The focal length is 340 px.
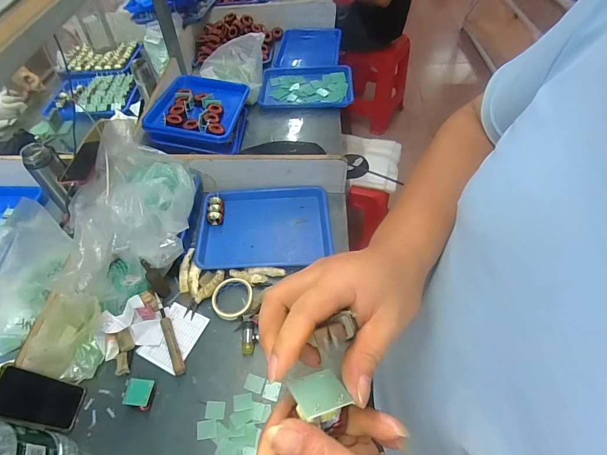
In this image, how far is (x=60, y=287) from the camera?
2.011 ft

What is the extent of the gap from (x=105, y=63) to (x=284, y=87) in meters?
0.82

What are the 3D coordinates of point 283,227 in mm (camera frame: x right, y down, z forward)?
(-55, -1, 899)

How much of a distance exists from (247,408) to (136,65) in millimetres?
1051

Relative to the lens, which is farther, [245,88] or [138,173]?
[245,88]

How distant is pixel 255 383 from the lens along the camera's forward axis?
0.67 meters

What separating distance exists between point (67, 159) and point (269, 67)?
0.84 metres

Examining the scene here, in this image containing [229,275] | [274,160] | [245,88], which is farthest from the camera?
[245,88]

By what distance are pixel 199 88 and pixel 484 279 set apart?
1.14m

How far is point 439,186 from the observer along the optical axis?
1.161 ft

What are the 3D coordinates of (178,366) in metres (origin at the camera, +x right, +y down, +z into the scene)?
(-0.248, 0.275, 0.656)

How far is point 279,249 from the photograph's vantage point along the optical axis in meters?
0.86

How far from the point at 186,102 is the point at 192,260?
1.689ft

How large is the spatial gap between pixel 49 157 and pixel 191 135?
1.217 feet

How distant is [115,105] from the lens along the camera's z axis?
3.963ft

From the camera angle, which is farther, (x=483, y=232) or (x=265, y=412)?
(x=265, y=412)

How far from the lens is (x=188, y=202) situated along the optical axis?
79.6 centimetres

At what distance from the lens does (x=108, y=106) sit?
119.1 centimetres

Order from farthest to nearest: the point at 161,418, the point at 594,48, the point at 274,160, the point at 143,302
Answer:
the point at 274,160 → the point at 143,302 → the point at 161,418 → the point at 594,48

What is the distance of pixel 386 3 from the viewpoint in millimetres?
1734

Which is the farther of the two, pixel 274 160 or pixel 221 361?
pixel 274 160

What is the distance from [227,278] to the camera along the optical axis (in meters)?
0.79

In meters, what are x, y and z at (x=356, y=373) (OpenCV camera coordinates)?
(0.034, 0.099, 0.238)
